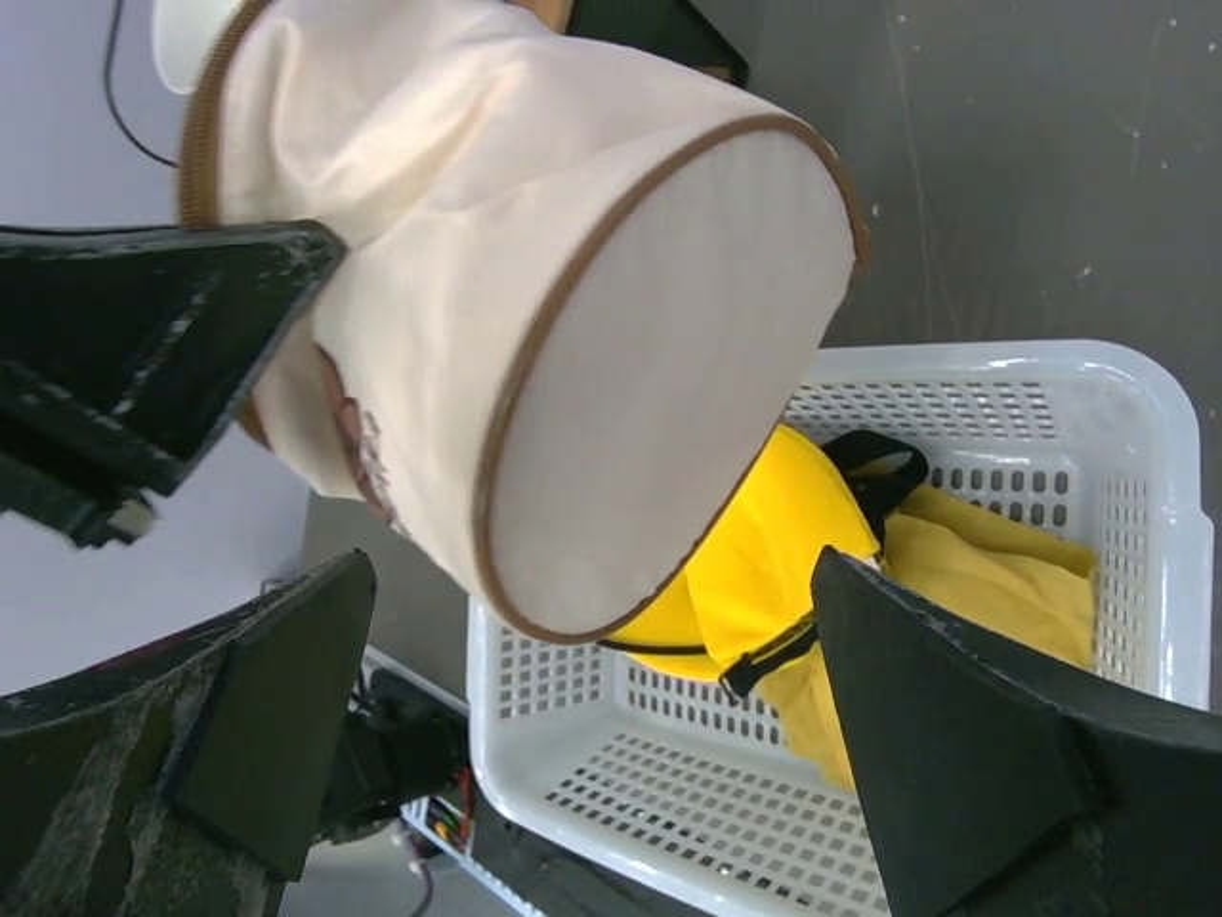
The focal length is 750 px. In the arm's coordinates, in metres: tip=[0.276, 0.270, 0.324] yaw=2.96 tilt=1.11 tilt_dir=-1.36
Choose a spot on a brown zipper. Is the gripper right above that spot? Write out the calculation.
Brown zipper: pixel (201, 132)
Spot straight below the gripper: (934, 552)
Offset right in the image ≈ -0.105 m
Offset up in the image ≈ 0.111 m
Image right, in the arm's axes = (cos(yaw), sin(yaw)) = (cos(2.96), sin(2.96)) = (-0.984, 0.181)
Image up, in the arm's axes = (-sin(yaw), cos(yaw)) = (-0.181, -0.984)
Move = offset right · image right + offset up · image up = -0.105 · (-0.984, 0.181) + 0.111 · (-0.181, -0.984) = (0.083, -0.128) m
Target = tip + move = (0.276, 0.270) + (0.083, -0.128) = (0.359, 0.142) m
Length of the move = √(0.083² + (-0.128)²) = 0.153 m
Lined up (within 0.02 m)? 0.153 ≥ 0.02, so no
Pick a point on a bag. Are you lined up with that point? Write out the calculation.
Bag: pixel (554, 352)
Spot straight below the gripper: (934, 552)
Offset right in the image ≈ -0.012 m
Offset up in the image ≈ 0.045 m
Image right, in the arm's axes = (cos(yaw), sin(yaw)) = (cos(2.96), sin(2.96)) = (-0.984, 0.181)
Image up, in the arm's axes = (-sin(yaw), cos(yaw)) = (-0.181, -0.984)
Move = offset right · image right + offset up · image up = -0.012 · (-0.984, 0.181) + 0.045 · (-0.181, -0.984) = (0.004, -0.046) m
Target = tip + move = (0.276, 0.270) + (0.004, -0.046) = (0.280, 0.224) m
Length of the move = √(0.004² + (-0.046)²) = 0.046 m
Lined up (within 0.02 m)? 0.046 ≥ 0.02, so no
